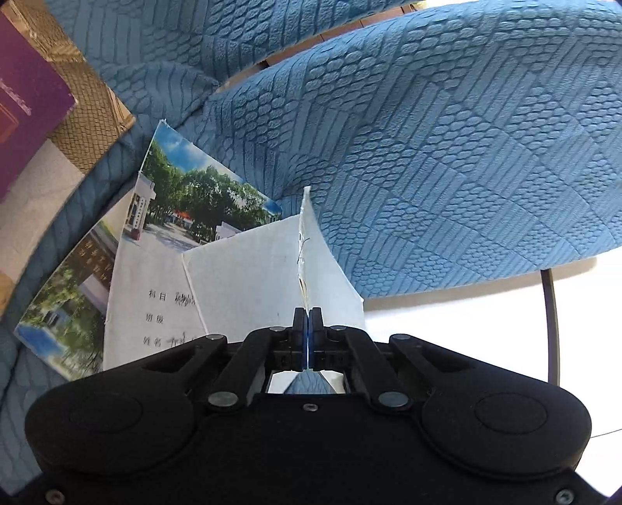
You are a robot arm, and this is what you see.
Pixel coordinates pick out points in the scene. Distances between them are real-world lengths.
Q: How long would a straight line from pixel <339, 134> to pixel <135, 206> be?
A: ~18.3 centimeters.
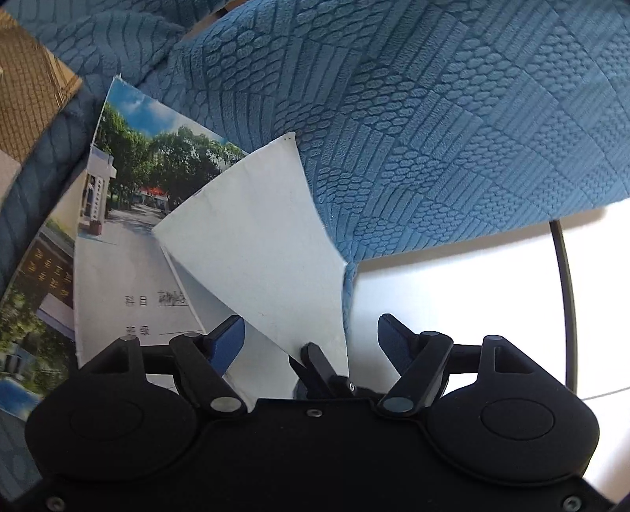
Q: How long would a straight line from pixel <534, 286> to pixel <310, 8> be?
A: ~46.7 centimeters.
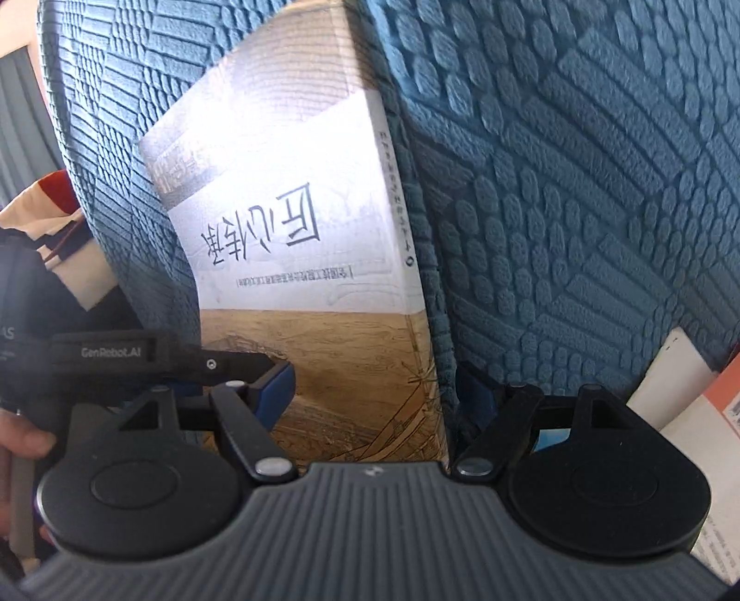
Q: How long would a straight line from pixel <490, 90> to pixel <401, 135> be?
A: ~3.7 centimeters.
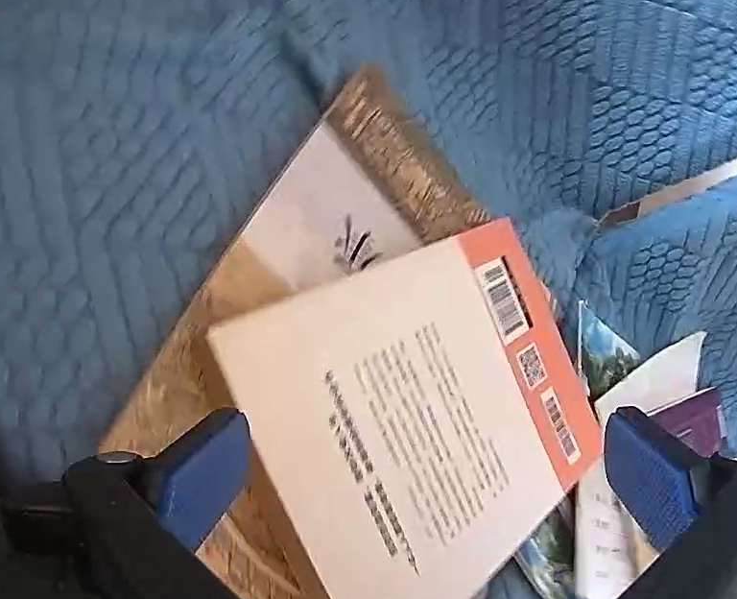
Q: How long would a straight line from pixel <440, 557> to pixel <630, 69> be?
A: ~33.0 centimeters.
